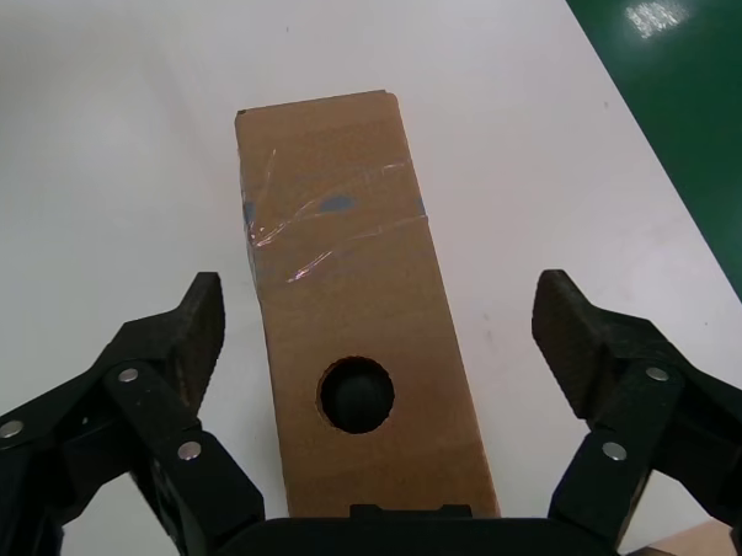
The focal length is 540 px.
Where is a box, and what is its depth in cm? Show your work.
Pixel: (372, 458)
Edges: (264, 328), (446, 300)
Apparent size = sqrt((446 - 264)^2 + (328 - 300)^2) = 184 px
Actual size ≈ 5.1 cm
Depth = focal length * actual size / apparent size = 540 * 5.1 / 184 = 15.0 cm
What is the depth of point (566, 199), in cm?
43.1
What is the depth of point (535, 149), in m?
0.445
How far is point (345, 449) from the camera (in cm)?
13.8
